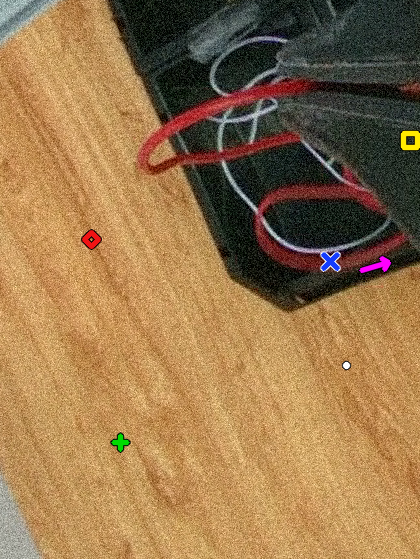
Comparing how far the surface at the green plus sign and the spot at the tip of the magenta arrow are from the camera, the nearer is the spot at the tip of the magenta arrow.
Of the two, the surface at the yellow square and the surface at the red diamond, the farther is the surface at the red diamond.
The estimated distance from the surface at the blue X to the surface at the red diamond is 0.207 m.
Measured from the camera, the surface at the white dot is 0.591 m away.
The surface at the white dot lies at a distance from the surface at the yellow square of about 0.516 m.
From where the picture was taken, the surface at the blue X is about 0.534 m away.
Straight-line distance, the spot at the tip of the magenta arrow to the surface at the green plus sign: 0.285 m.
